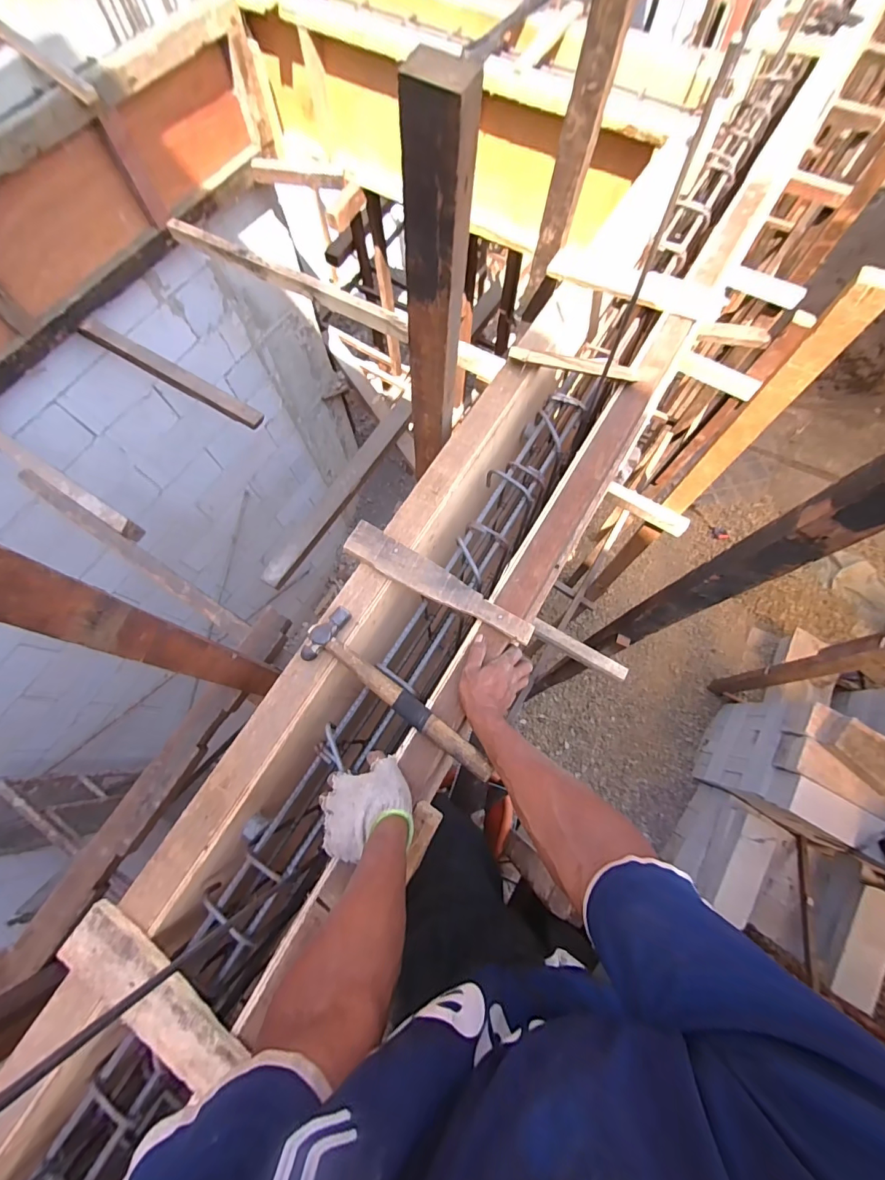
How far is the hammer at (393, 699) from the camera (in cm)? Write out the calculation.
Edges: (331, 614), (488, 781)
Physical size across the line of sight ~ 33.3 cm
Size in the image = sqrt((488 - 331)**2 + (781 - 614)**2) = 229 px
Focal length ~ 430 px
Distance from the camera = focal length * physical size / size in the image = 430 * 33.3 / 229 = 62.5 cm
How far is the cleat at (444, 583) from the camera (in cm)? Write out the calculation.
Edges: (350, 533), (528, 641)
Physical size across the line of sight ~ 33.4 cm
Size in the image = sqrt((528 - 350)**2 + (641 - 533)**2) = 208 px
Distance from the camera = focal length * physical size / size in the image = 430 * 33.4 / 208 = 69.0 cm
